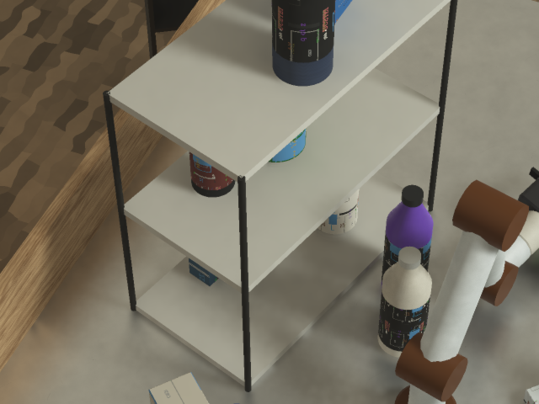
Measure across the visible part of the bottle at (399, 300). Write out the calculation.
True size ~ 6.6 cm
Edges: (380, 299), (429, 304)
Size in the image = sqrt((429 - 380)**2 + (304 - 299)**2) = 49 px
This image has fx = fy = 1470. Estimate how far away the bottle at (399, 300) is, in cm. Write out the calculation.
Depth = focal length * true size / size in the image = 1470 * 6.6 / 49 = 198.0 cm
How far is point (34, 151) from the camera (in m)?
3.463
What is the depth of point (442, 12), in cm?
256.5
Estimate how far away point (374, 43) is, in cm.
187.0
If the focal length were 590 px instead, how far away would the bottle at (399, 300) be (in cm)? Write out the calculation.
Depth = focal length * true size / size in the image = 590 * 6.6 / 49 = 79.5 cm
